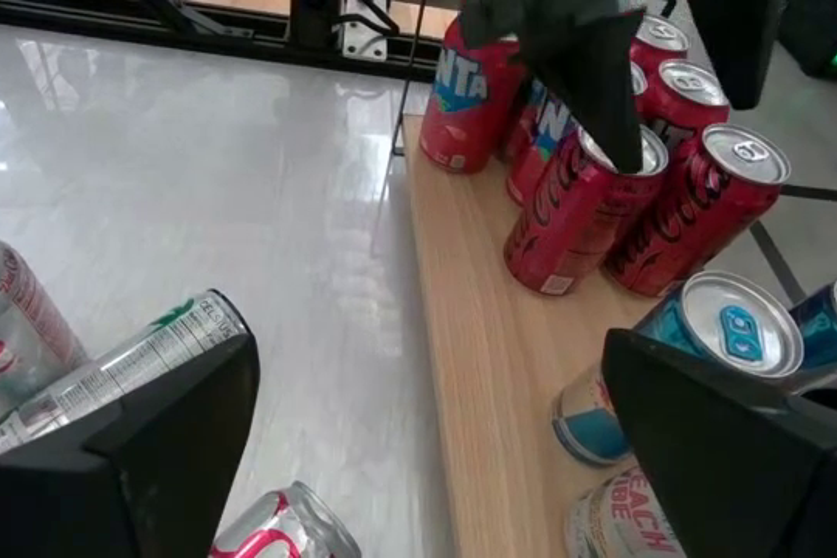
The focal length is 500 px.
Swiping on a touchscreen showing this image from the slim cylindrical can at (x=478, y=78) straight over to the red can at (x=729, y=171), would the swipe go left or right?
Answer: right
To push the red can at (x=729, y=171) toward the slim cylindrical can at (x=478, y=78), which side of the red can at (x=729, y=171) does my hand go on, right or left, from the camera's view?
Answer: right
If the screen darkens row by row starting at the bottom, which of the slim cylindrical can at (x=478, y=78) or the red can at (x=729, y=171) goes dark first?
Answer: the red can
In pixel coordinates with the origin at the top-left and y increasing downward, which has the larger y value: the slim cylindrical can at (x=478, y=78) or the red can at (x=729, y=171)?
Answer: the red can
